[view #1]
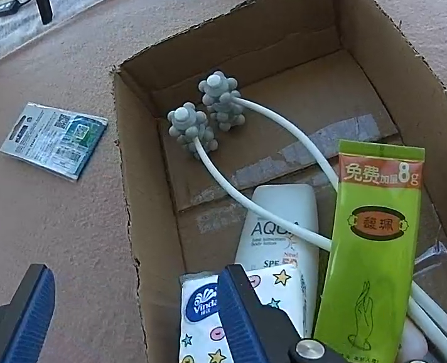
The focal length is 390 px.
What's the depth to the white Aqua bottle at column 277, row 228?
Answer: ~202 mm.
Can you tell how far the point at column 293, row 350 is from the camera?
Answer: ~82 mm.
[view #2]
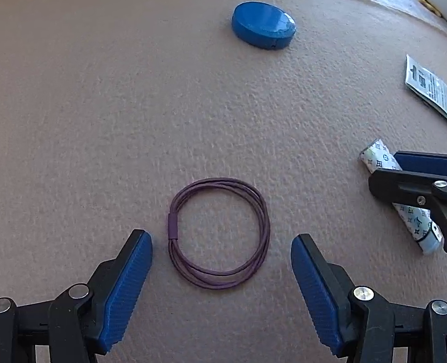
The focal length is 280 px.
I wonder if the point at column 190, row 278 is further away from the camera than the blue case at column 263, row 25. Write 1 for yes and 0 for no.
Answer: 0
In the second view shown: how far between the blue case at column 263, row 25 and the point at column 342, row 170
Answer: ~120 mm.
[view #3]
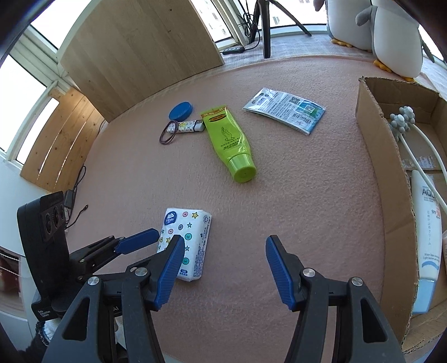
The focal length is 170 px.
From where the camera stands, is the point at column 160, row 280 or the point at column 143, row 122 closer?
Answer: The point at column 160, row 280.
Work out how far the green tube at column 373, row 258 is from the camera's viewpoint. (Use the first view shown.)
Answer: ~169 mm.
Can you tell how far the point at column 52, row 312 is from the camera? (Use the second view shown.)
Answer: ~64 mm.
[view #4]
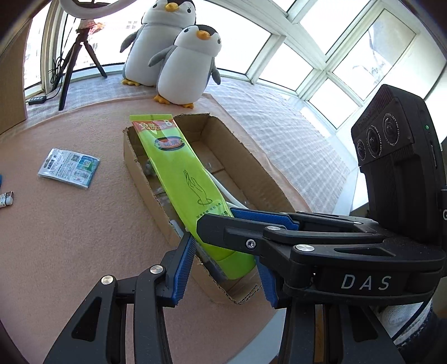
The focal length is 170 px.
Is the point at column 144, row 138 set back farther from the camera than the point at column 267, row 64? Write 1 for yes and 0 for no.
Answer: 0
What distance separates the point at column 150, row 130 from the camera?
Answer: ~126 mm.
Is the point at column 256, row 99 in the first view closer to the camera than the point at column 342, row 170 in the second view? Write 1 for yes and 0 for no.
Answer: 0
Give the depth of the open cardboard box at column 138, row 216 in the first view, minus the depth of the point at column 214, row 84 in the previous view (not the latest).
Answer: -118 mm.
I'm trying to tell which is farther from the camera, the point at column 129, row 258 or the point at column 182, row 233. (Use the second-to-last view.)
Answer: The point at column 129, row 258.
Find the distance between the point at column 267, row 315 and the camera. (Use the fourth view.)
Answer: ~204 mm.
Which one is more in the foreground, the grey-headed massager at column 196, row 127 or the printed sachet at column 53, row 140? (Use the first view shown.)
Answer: The grey-headed massager.
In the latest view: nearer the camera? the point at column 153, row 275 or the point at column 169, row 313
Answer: The point at column 153, row 275.
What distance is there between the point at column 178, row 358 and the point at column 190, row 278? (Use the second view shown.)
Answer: ~38 mm.
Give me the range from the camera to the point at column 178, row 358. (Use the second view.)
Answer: ~107 mm.
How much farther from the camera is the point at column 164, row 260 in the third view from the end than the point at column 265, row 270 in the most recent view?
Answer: 46 mm.
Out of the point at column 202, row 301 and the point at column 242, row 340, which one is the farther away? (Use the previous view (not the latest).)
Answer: The point at column 202, row 301.
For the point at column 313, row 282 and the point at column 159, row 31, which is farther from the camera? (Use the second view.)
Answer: The point at column 159, row 31.
